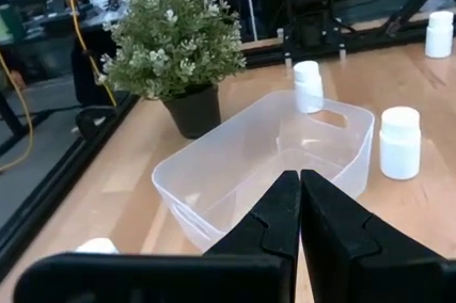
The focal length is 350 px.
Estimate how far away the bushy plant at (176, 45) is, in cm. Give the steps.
Physical size ≈ 14.4 cm
Edges: (125, 15), (226, 76)
Apparent size = √((226 − 125)² + (76 − 15)²) = 118 px
Distance from the camera = focal length × physical size / apparent size = 350 × 14.4 / 118 = 42.7 cm
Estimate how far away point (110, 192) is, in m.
0.446
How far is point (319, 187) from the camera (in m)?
0.090
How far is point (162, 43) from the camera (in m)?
0.407
